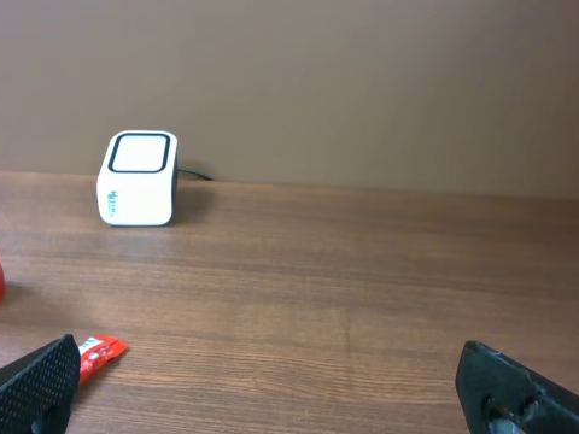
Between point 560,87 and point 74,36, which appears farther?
point 560,87

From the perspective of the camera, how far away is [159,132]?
1.763 ft

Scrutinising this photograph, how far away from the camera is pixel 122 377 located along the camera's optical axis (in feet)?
0.945

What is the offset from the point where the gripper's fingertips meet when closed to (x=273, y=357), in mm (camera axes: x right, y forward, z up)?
(-8, 223, -80)

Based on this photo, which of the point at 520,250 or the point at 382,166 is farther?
the point at 382,166

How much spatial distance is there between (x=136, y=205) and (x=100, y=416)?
0.264 m

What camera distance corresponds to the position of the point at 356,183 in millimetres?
638

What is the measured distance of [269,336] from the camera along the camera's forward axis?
1.107 ft

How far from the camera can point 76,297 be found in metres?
0.361

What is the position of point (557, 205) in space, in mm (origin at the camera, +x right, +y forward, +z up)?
(420, 631, 18)

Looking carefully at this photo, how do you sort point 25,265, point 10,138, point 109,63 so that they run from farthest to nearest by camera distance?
point 10,138, point 109,63, point 25,265

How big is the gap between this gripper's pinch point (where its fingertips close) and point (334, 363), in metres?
0.242

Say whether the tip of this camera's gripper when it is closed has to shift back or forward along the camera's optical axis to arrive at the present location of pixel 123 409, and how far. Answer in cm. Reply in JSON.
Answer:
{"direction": "forward", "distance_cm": 17.1}

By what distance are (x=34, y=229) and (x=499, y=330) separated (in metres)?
0.522

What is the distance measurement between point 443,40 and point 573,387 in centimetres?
43.5

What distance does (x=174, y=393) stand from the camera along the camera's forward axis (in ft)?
0.921

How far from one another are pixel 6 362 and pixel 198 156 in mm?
391

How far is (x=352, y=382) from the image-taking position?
303mm

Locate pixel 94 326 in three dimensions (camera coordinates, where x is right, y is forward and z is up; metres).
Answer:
(-0.170, 0.330, -0.095)

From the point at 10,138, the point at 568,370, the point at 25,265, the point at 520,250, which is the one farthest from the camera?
the point at 10,138

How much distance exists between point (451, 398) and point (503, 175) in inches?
17.64

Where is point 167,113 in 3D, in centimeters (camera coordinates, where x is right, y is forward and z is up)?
(-18.5, 57.9, 15.6)

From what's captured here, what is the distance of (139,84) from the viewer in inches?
21.98

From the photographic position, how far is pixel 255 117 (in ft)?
1.915

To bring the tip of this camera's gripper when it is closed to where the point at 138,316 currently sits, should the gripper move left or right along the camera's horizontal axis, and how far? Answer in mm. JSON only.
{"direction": "left", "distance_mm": 131}

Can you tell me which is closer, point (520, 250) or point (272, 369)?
point (272, 369)

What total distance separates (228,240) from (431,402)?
27.3 centimetres
